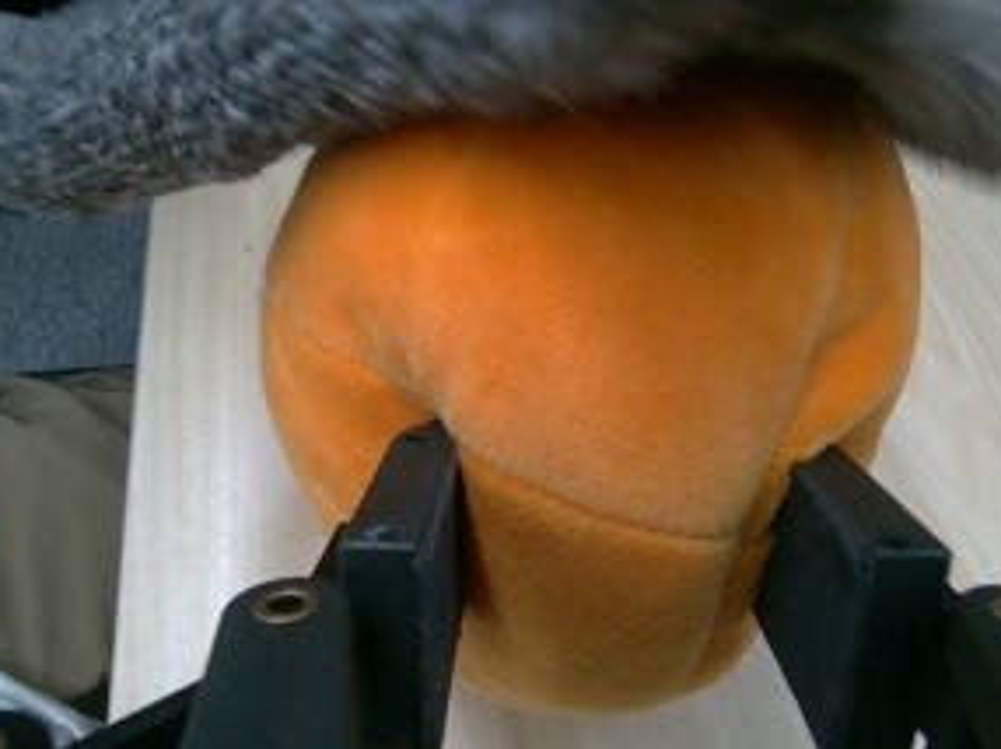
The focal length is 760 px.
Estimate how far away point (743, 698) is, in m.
0.188
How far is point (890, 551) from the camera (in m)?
0.070
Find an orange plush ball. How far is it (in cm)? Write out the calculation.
Position in the image: (607, 285)
Edges: (558, 116), (657, 703)
Span in pixels = sqrt((657 - 558)^2 + (703 - 116)^2) = 595 px
True span ≈ 7.0 cm
Depth = focal length * true span / span in pixels = 760 * 7.0 / 595 = 8.9 cm
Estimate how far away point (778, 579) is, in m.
0.088
